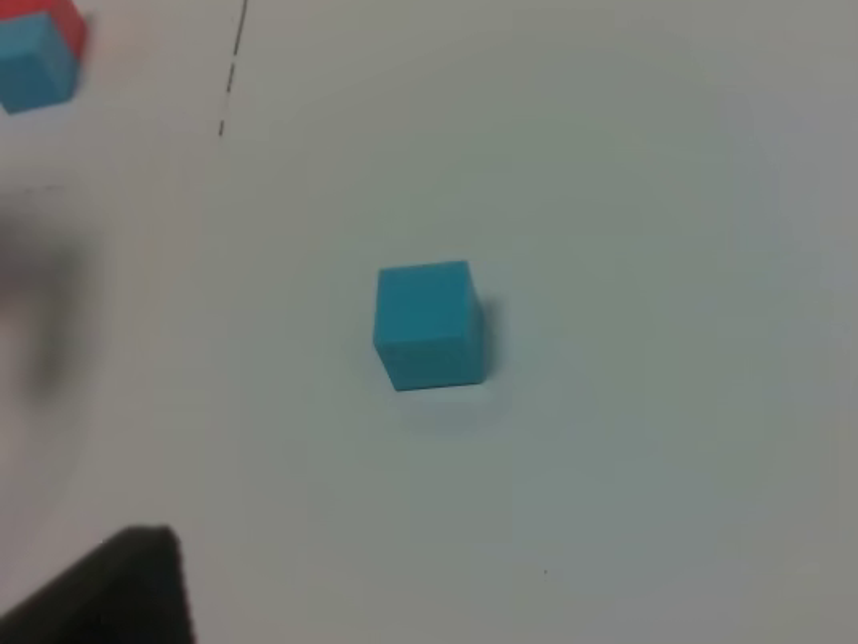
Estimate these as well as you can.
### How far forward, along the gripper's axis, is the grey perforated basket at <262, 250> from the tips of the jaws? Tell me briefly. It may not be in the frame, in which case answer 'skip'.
skip

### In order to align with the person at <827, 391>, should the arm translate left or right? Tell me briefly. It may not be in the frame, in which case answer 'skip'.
skip

